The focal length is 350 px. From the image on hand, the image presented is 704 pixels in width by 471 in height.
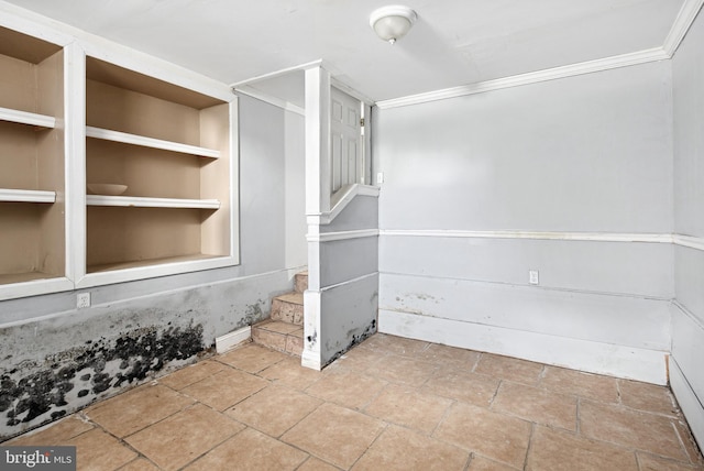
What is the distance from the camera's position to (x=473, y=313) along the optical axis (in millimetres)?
3297

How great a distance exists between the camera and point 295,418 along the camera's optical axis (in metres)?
2.16

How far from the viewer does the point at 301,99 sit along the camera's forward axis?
3.71 m

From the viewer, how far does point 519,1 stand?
6.42 feet

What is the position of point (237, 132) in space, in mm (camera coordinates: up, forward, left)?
(951, 3236, 1063)

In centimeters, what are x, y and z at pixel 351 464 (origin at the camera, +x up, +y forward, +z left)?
(-116, 176, 0)

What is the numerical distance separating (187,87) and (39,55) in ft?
2.97

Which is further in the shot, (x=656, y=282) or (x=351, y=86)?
(x=351, y=86)

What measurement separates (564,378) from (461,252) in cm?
129

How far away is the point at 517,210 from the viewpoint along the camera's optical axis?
3.10 meters

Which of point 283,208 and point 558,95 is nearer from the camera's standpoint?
point 558,95

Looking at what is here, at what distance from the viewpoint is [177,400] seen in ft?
7.79

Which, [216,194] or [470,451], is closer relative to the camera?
[470,451]

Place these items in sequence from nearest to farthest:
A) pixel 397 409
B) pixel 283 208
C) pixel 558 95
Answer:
pixel 397 409 → pixel 558 95 → pixel 283 208

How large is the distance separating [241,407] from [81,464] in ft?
2.70

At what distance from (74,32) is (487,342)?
3903 mm

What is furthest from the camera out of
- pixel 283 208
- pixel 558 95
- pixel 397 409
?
pixel 283 208

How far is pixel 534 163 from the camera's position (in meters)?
3.02

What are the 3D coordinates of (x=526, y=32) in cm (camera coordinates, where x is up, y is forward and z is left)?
(134, 230, -115)

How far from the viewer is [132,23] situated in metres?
2.18

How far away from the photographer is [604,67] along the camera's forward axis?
2725 mm

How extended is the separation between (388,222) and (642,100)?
2289mm

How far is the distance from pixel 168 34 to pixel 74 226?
139 centimetres
